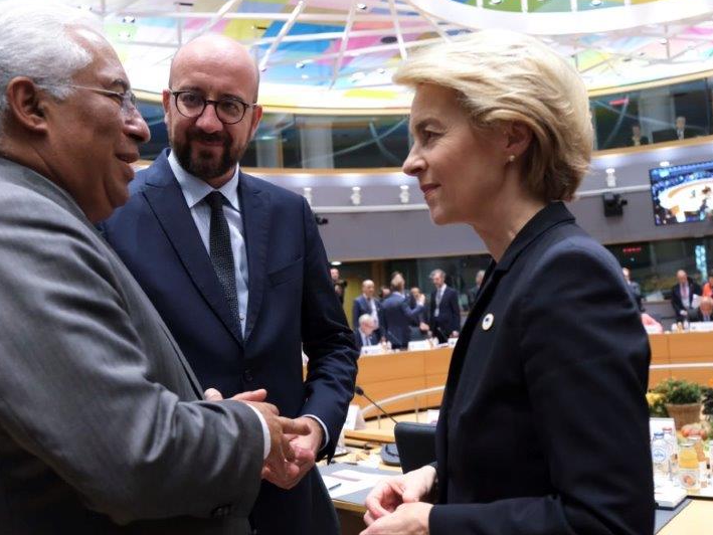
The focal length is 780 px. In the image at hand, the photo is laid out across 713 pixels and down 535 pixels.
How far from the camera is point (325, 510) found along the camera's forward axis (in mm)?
2488

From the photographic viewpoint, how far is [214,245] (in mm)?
1915

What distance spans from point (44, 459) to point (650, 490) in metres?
0.84

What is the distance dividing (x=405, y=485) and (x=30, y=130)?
2.98 ft

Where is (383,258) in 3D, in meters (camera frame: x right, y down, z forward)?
(0.68, -0.21, 19.44)

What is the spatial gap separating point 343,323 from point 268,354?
13.4 inches

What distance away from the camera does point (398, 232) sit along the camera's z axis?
19.5 metres

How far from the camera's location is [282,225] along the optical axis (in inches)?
80.2

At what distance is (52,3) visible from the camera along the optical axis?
1.29m

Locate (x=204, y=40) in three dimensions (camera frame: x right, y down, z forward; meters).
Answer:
(-0.38, -0.56, 1.93)

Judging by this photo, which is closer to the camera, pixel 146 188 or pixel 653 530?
pixel 653 530

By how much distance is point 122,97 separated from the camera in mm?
1327

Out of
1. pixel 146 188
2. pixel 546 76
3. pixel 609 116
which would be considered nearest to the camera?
pixel 546 76

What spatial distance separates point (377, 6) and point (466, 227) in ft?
18.6

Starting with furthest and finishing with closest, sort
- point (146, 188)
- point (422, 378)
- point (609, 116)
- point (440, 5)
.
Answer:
1. point (609, 116)
2. point (440, 5)
3. point (422, 378)
4. point (146, 188)

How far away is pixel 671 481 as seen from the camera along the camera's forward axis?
288 cm

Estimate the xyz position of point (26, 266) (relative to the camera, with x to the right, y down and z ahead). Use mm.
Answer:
(-448, -1, 1051)

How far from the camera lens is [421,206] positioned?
1939 cm

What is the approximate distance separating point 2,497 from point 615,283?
936 millimetres

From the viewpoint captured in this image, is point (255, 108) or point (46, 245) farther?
point (255, 108)

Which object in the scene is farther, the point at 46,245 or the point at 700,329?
the point at 700,329

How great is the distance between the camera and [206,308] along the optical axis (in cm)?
181

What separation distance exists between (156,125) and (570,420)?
15.9 meters
